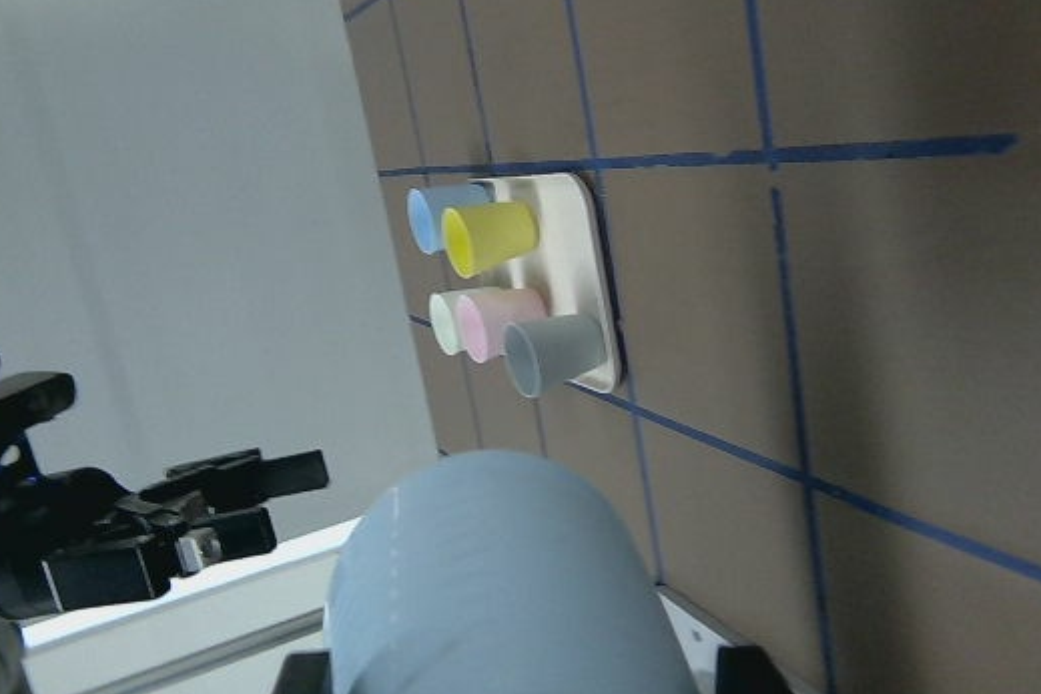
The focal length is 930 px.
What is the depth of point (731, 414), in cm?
75.8
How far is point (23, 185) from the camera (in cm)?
231.2
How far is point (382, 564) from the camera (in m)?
0.165
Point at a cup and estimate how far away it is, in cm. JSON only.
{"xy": [552, 350], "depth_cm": 89.6}
